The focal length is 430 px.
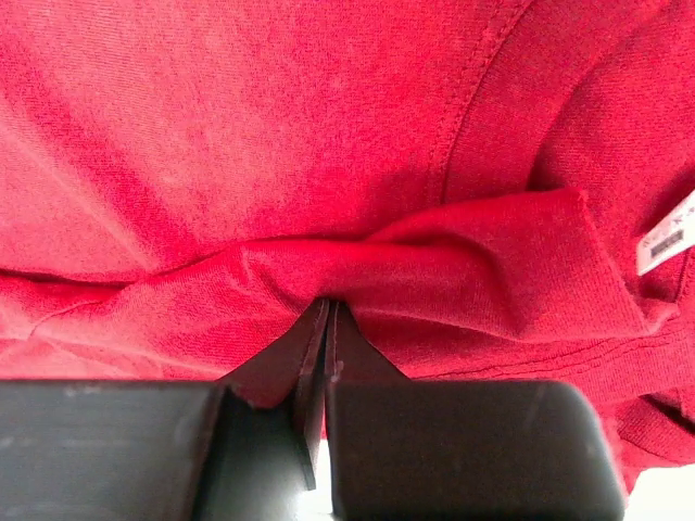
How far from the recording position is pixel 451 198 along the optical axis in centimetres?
11.5

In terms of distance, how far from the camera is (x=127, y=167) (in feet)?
0.410

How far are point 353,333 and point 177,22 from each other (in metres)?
0.084

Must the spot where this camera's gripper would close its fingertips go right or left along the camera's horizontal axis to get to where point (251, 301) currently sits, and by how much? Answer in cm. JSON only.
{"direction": "left", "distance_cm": 2.6}

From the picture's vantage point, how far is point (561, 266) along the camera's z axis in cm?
10.8

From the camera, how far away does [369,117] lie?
104 mm

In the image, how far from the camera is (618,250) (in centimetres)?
11.3

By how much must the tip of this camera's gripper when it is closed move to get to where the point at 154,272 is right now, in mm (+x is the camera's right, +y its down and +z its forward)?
(-62, -14, 0)

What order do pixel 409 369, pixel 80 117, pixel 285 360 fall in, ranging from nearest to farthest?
pixel 285 360, pixel 80 117, pixel 409 369

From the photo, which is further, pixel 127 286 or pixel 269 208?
pixel 127 286

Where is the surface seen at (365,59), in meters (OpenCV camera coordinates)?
(0.004, -0.047, 0.095)

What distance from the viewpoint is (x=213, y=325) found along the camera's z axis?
15.2cm

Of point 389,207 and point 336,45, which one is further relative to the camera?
point 389,207

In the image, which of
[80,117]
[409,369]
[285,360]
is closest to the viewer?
[285,360]

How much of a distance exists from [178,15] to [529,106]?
8.2cm

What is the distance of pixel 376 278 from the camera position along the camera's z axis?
4.84 inches

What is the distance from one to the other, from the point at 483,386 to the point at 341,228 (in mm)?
96

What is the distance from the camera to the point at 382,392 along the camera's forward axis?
0.034m

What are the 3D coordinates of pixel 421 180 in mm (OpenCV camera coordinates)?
(20, -23, 113)

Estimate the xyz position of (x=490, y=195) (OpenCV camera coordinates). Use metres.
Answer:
(0.038, -0.019, 0.112)

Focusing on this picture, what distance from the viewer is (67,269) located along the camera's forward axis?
0.521ft

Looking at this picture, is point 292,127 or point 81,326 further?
point 81,326

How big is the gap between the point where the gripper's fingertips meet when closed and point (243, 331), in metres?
0.031

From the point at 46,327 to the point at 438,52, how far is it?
16.9 centimetres

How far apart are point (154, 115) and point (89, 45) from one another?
0.067 ft
